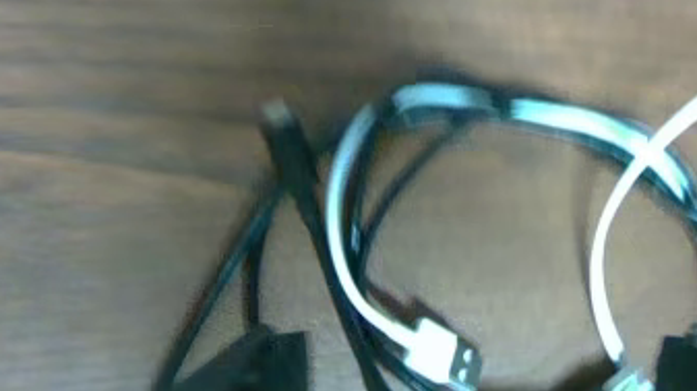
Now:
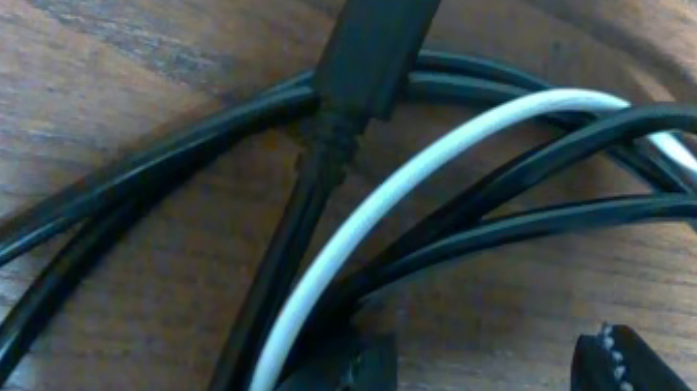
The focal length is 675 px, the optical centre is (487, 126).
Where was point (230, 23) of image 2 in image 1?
[163, 138]
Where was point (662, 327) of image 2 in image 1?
[437, 220]
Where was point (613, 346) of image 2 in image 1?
on the gripper
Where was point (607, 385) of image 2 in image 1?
on the gripper
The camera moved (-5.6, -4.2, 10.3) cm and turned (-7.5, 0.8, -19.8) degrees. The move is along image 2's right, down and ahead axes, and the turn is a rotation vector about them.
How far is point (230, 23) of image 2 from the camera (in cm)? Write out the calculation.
Same point in image 1: (163, 138)
Lens distortion: small
With the camera's turn undone = (163, 138) rotated by (7.5, -0.8, 19.8) degrees = (177, -64)
Shift in y = -64 - 23 = -87 px
Pixels from centre = -64 - 126 = -190 px
Depth = (focal length * move down - pixels from centre * move ahead) / shift = (675 * (-4.2) - (-190) * 10.3) / (-87) = (-2835 - (-1957)) / (-87) = -878 / (-87) = 10.1 cm
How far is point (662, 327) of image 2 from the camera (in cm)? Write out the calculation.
Same point in image 1: (437, 220)
Lens distortion: small
With the camera's turn undone = (437, 220) rotated by (7.5, -0.8, 19.8) degrees = (414, 109)
Shift in x = 414 - 662 = -248 px
Pixels from centre = 414 - 487 = -73 px
Depth = (focal length * move right - pixels from centre * move ahead) / shift = (675 * (-5.6) - (-73) * 10.3) / (-248) = (-3780 - (-751.9)) / (-248) = -3028.1 / (-248) = 12.2 cm
